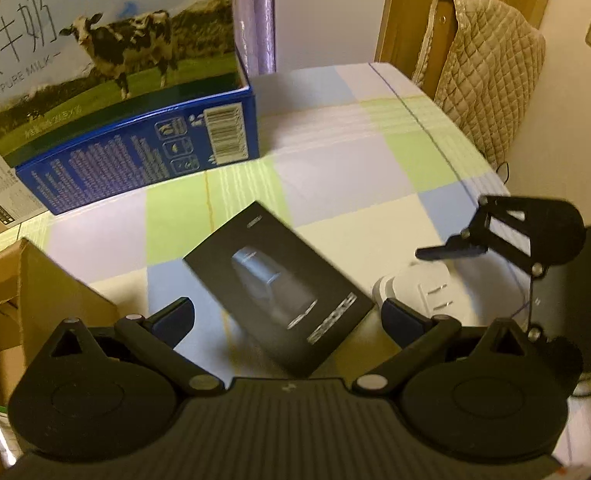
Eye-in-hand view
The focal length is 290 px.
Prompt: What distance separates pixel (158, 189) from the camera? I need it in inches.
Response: 11.3 in

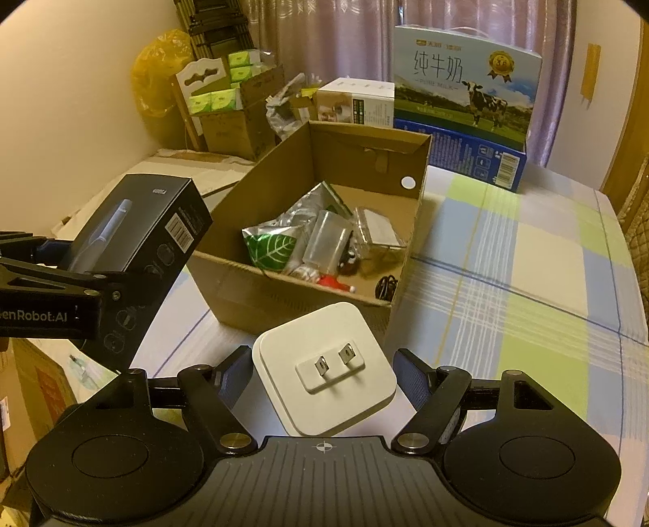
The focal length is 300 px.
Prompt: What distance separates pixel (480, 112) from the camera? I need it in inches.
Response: 17.3 in

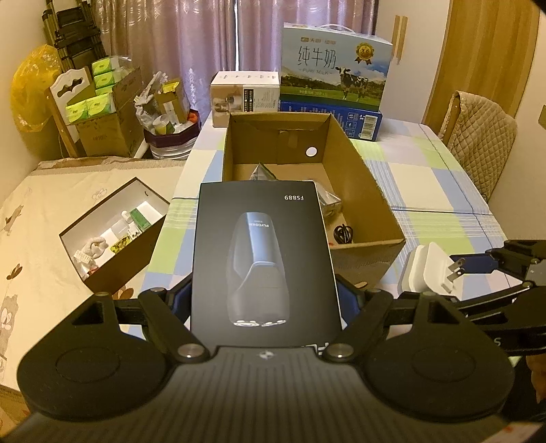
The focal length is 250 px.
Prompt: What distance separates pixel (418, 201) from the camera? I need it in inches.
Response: 19.6 in

